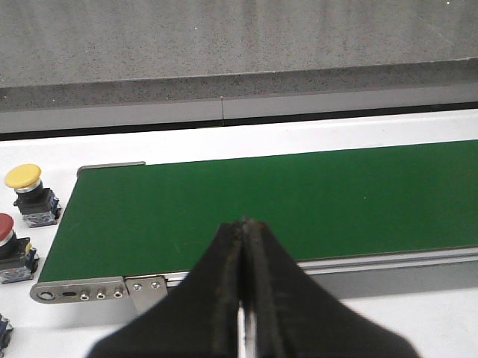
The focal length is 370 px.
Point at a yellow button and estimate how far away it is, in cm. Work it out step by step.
Pixel: (24, 175)
Edges: (6, 176), (39, 176)
Apparent span = 39 − 6 = 33 px
True span ≈ 3.6 cm
Depth = focal length × true span / apparent span = 370 × 3.6 / 33 = 40.4 cm
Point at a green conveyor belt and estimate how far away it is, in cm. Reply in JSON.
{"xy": [145, 219], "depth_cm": 36.9}
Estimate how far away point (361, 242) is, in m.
0.339
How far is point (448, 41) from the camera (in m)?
0.606
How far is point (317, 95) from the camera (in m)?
0.589
